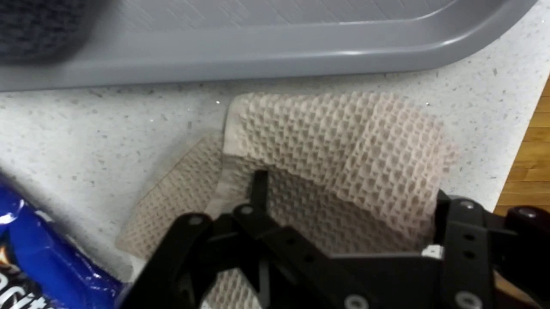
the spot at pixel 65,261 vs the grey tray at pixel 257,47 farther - The spot at pixel 65,261
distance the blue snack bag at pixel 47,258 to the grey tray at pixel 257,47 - 160 mm
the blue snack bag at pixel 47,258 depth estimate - 172 mm
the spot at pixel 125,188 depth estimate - 188 mm
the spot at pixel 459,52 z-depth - 140 mm
